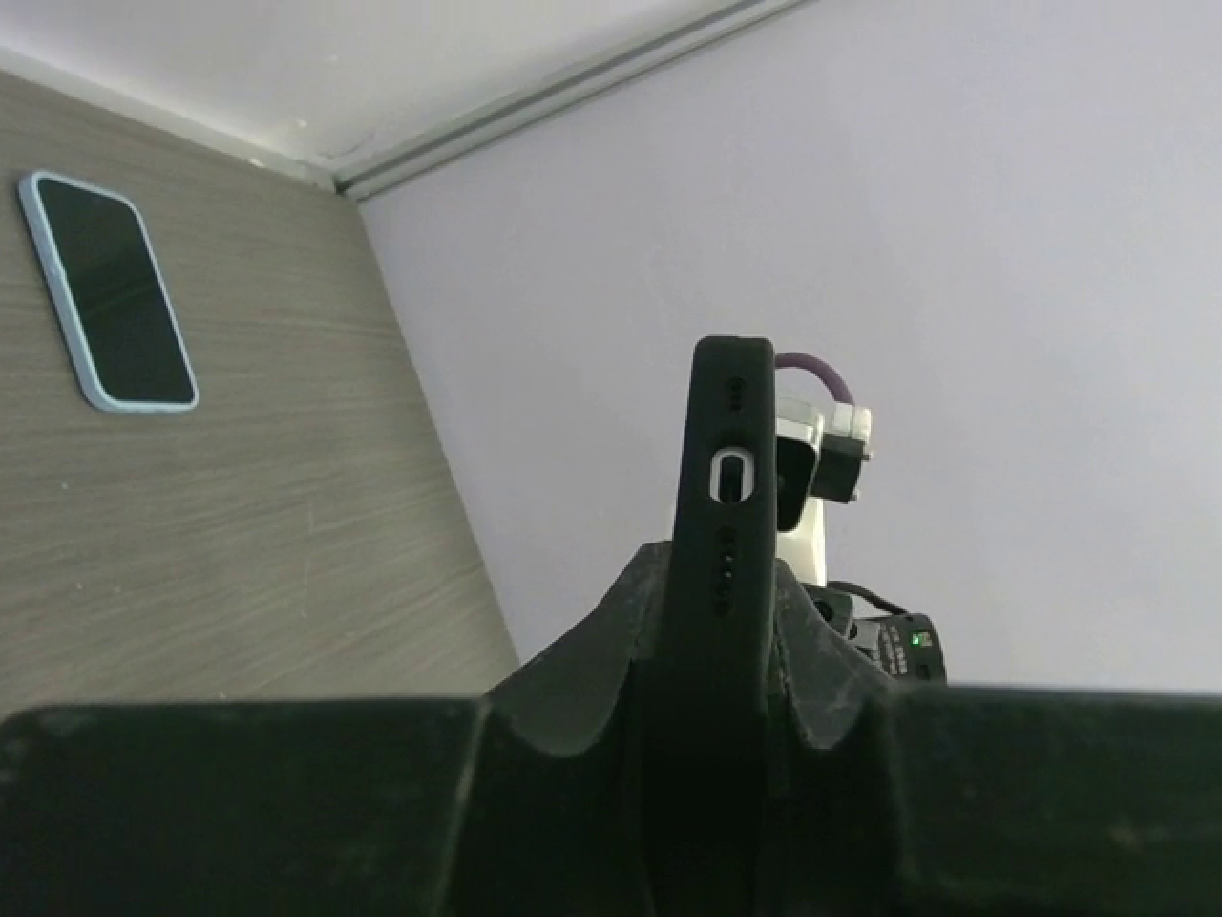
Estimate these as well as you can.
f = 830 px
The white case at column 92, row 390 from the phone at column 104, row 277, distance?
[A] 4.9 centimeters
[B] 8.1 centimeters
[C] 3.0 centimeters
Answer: [B]
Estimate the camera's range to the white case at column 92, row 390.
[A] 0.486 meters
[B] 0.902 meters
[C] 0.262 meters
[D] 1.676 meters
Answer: [A]
